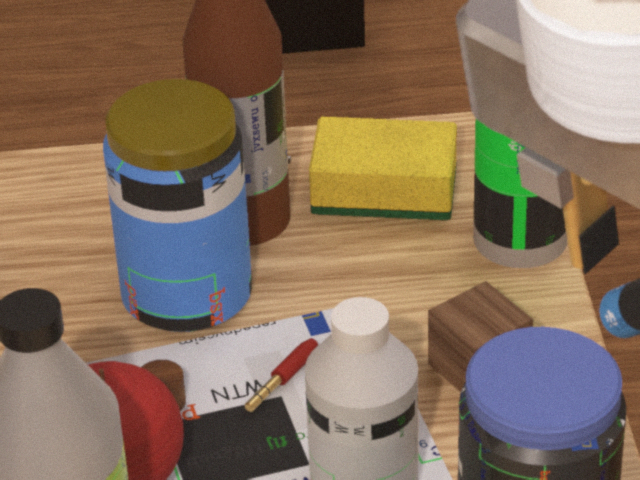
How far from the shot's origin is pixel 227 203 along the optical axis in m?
1.201

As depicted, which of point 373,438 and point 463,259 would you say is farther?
point 463,259

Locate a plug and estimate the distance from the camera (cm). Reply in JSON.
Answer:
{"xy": [283, 372], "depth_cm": 120.6}

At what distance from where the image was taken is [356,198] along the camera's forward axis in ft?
4.343

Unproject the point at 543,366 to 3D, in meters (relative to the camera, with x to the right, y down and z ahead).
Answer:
(0.109, 0.062, 1.005)

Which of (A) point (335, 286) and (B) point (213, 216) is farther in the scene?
(A) point (335, 286)

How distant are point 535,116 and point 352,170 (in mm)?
651

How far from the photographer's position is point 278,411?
119.5 centimetres

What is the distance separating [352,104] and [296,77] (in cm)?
10.3

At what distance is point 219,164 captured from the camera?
3.881 ft

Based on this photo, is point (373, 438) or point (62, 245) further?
point (62, 245)

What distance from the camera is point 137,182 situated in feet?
3.865

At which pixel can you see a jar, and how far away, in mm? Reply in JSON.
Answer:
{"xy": [178, 204], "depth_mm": 1183}

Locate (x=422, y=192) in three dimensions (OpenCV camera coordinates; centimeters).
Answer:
(6.5, -3.0, 131.5)

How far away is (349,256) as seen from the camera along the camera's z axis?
1.303 m

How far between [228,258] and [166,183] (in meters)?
0.075

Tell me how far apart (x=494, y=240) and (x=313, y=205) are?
12.5cm

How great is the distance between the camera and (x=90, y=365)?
1.129m

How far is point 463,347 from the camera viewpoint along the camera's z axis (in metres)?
1.178
